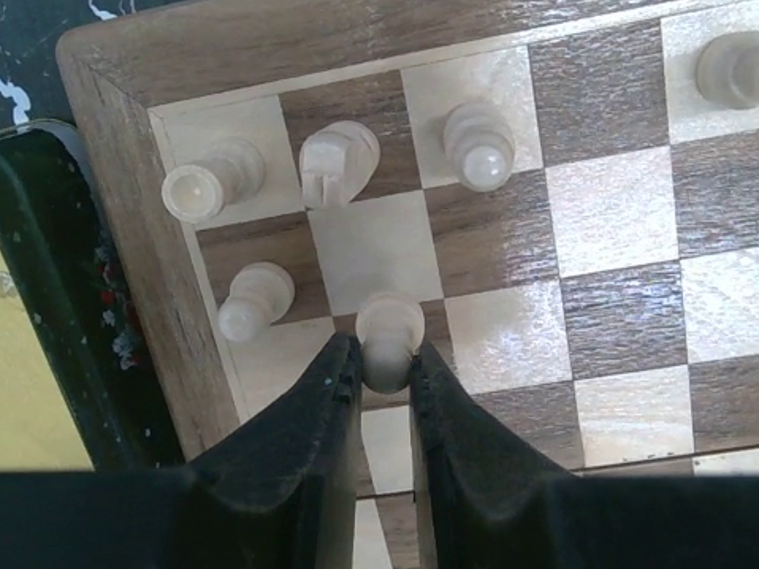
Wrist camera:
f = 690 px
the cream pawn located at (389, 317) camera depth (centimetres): 15.1
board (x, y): (401, 5)
